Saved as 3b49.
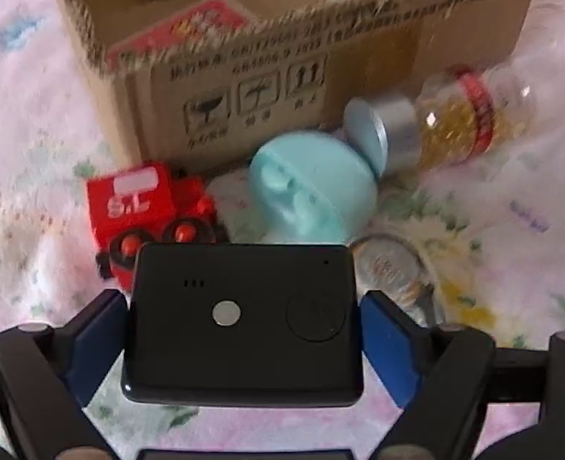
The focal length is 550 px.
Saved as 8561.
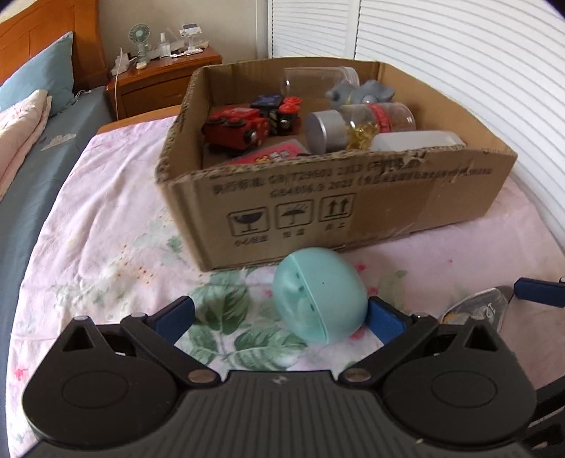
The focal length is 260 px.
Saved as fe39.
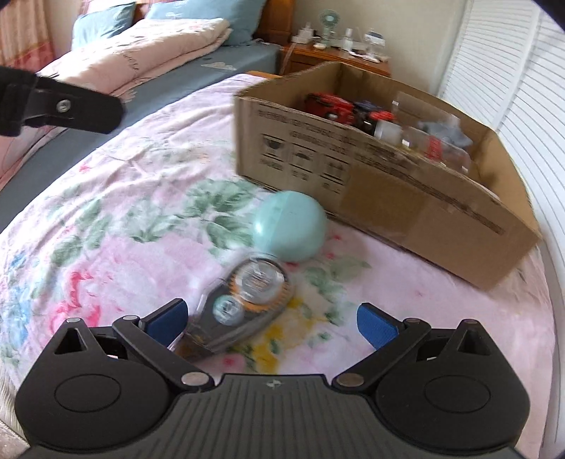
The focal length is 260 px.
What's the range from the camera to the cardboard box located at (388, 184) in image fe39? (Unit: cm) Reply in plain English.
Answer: Roughly 15.8 cm.
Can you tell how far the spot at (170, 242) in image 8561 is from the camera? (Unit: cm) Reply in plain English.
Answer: Around 17.9 cm.
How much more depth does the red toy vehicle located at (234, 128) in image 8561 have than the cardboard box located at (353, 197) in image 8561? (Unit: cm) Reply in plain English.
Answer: Something like 5.7 cm.
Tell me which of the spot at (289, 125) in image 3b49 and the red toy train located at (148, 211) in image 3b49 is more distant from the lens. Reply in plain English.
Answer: The spot at (289, 125) in image 3b49 is the more distant one.
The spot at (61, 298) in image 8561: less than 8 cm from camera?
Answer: No.
